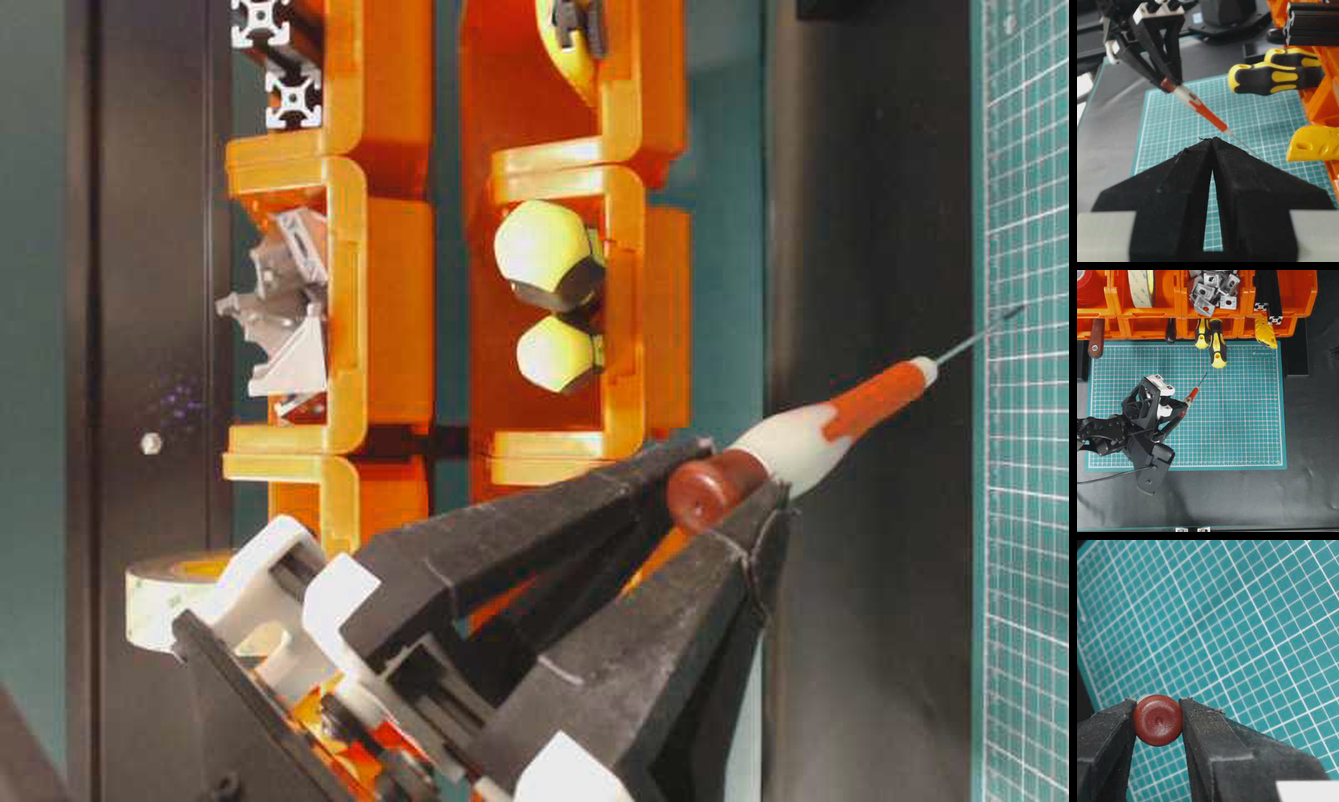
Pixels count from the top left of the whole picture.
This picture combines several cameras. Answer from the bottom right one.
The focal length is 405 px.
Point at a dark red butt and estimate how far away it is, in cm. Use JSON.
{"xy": [1158, 720], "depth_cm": 14.5}
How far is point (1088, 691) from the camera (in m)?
0.41
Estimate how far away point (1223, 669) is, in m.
0.31
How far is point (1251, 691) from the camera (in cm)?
29.8
